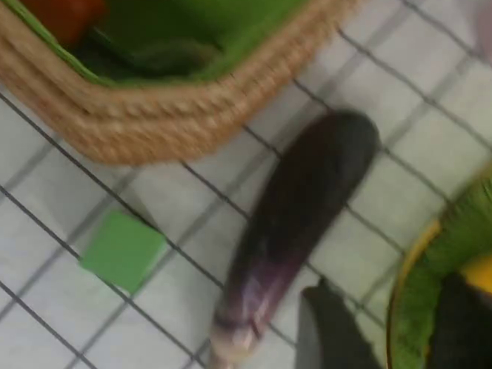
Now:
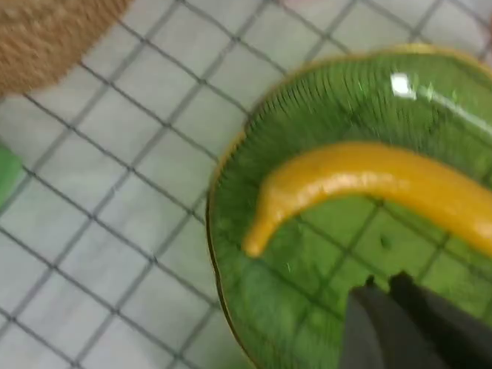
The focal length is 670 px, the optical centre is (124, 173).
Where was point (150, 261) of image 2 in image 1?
hidden
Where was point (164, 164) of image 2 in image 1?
[331, 250]
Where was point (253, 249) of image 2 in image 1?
hidden
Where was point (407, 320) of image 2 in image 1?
on the gripper
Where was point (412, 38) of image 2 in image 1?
out of view
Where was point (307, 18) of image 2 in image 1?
out of view
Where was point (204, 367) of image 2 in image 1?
out of view
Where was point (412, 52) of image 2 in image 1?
out of view
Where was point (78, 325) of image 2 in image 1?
out of view
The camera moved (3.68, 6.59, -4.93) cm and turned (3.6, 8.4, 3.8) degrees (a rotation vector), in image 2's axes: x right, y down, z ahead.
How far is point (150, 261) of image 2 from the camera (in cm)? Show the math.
In image 1: hidden, so can't triangulate
Estimated depth ≈ 41.5 cm
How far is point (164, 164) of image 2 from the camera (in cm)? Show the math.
In image 1: (331, 250)
Lens distortion: small
Corrected for the turn = (331, 250) rotated by (-3.6, -8.4, -3.8) degrees = (234, 279)
Disparity in y = 279 − 164 = 115 px
Pixels from centre = 279 − 173 = 106 px
Depth = (focal length × move down − pixels from centre × move ahead) ÷ disparity = (670 × 6.59 − 106 × (-4.93)) ÷ 115 = (4415.3 − (-522.58)) ÷ 115 = 4937.88 ÷ 115 = 42.9 cm
